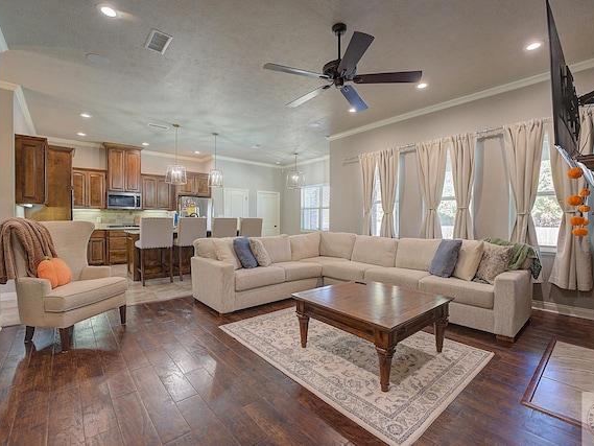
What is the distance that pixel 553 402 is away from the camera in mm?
1766

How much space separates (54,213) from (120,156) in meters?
1.99

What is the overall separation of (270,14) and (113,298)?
10.4 feet

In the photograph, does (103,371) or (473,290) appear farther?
(473,290)

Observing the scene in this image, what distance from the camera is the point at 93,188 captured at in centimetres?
704

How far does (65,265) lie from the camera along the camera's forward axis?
3.00 meters

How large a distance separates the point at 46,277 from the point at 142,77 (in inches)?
105

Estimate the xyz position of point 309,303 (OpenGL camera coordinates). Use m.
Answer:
(0.12, -0.70, -2.46)

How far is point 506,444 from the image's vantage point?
1447mm

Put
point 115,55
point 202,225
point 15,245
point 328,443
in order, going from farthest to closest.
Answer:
point 202,225, point 115,55, point 15,245, point 328,443

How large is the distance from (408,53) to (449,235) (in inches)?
111

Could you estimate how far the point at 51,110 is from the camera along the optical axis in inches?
199

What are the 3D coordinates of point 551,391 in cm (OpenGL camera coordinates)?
(178, -117, -189)

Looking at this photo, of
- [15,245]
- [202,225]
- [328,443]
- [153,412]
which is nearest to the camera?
[328,443]

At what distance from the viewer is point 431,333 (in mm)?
2859

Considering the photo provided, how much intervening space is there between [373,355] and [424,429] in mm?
830

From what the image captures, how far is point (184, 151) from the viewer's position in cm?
803

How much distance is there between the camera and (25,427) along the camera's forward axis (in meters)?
1.66

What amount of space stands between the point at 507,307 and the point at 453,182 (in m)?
2.25

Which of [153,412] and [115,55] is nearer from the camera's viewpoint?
[153,412]

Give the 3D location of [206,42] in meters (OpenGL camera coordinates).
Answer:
(-0.94, 1.89, -3.00)

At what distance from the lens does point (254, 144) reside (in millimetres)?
7145

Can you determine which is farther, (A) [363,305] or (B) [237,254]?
(B) [237,254]
